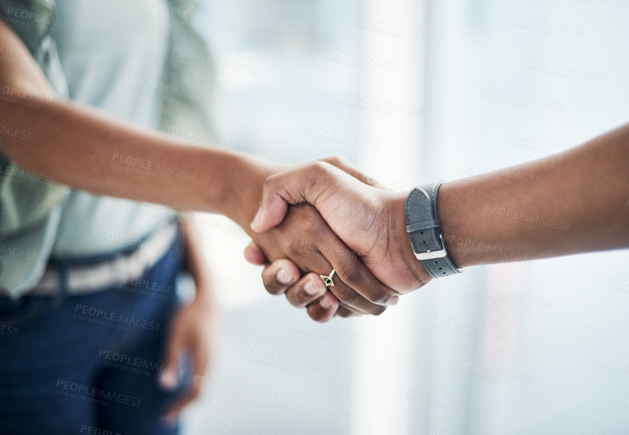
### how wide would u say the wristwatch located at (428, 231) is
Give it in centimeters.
Probably around 2.1 centimeters.

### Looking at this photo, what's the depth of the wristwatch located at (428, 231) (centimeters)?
34.6 centimeters, roughly.

